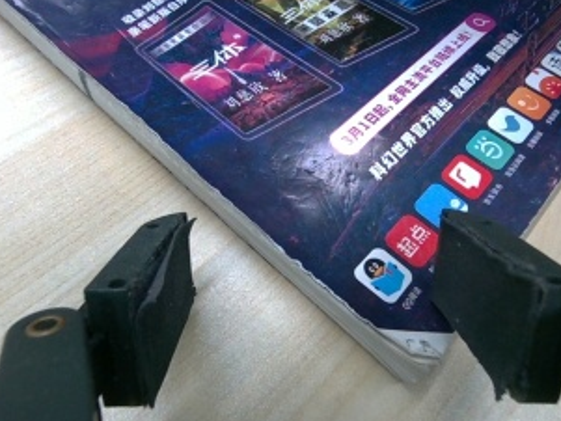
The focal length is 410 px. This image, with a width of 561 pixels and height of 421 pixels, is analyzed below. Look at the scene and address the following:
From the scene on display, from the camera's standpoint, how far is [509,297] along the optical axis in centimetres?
6.7

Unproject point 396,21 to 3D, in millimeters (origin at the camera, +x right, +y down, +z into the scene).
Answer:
(46, -75, 160)

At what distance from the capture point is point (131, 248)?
0.077 m

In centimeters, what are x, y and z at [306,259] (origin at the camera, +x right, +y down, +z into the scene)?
(0.7, 1.3, 10.6)

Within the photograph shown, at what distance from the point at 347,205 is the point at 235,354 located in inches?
1.99

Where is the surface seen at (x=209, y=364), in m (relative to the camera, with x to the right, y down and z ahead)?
(-0.018, 0.039, 0.102)

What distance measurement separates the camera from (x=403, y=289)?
0.103 m

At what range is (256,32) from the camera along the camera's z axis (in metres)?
0.153

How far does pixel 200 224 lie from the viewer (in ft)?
0.402

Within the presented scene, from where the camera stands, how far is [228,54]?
0.477 ft

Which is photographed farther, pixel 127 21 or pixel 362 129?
pixel 127 21

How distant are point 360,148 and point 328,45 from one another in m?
0.049

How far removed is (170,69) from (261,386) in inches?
4.15

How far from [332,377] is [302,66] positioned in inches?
4.06

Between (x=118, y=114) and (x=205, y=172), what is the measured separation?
1.61 inches

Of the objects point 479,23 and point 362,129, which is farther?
point 479,23

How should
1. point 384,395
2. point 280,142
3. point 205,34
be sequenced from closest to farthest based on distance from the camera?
point 384,395, point 280,142, point 205,34

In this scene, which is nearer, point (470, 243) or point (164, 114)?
point (470, 243)

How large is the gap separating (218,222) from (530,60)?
0.133 metres

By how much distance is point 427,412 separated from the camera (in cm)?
10.0

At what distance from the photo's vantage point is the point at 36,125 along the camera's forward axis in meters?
0.137

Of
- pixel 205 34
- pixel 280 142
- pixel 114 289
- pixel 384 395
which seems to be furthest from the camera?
pixel 205 34

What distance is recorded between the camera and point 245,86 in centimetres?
13.8
